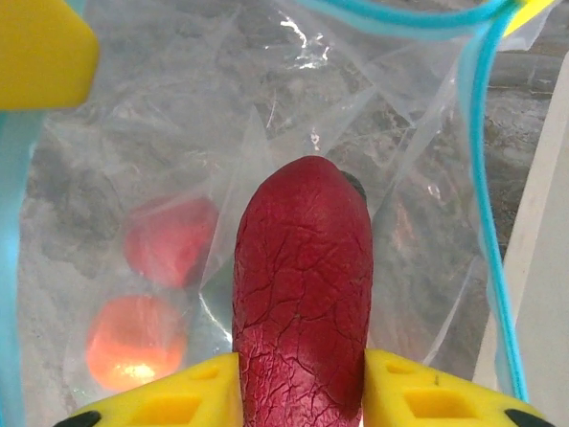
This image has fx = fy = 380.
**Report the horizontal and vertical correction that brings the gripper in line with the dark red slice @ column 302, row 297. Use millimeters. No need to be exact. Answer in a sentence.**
Jog 0 millimetres left and 23 millimetres up.

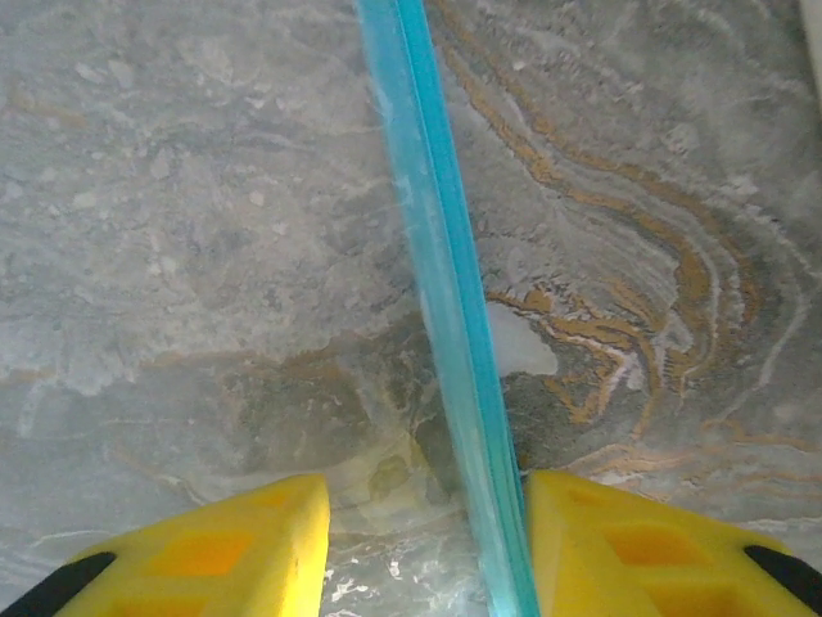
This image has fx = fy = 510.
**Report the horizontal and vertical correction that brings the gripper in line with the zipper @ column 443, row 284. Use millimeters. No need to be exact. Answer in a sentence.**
Jog 4 millimetres right and 34 millimetres up.

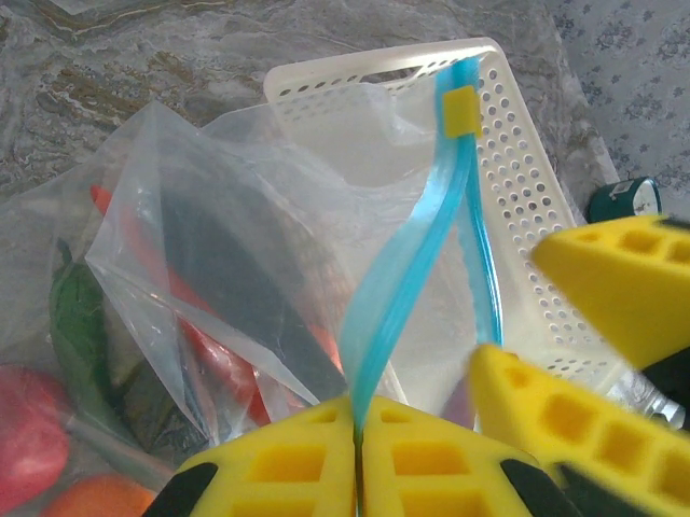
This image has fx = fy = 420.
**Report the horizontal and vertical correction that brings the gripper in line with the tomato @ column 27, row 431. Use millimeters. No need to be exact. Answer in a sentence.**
Jog 168 millimetres left and 101 millimetres down.

